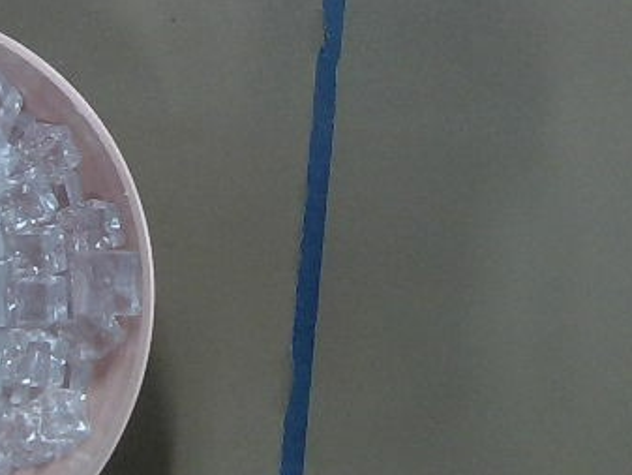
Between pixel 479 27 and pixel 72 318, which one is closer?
pixel 72 318

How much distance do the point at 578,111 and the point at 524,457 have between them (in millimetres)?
152

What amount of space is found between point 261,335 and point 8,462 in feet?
0.380

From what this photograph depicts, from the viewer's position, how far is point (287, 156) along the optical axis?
385 mm

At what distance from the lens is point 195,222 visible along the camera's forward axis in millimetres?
383

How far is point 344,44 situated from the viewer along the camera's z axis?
38.7 cm

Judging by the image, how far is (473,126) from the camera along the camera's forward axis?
1.271 ft

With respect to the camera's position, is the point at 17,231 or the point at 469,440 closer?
the point at 17,231

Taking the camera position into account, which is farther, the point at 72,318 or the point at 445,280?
the point at 445,280

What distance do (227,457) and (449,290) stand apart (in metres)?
0.121

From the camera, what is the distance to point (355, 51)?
1.268ft

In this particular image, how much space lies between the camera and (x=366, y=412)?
384 mm

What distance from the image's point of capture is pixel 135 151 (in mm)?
383

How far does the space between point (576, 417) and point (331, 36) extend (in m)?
0.198

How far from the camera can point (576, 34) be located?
15.33 inches

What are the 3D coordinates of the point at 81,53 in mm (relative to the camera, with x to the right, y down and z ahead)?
(-106, -83, 383)

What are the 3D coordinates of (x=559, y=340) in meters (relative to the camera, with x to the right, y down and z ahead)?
(0.106, 0.044, 0.387)

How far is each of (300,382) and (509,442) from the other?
9.3 centimetres

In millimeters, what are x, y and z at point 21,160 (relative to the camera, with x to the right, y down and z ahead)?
(-112, -29, 324)

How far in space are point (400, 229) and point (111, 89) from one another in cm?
14.4

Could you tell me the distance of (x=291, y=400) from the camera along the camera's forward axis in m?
0.383
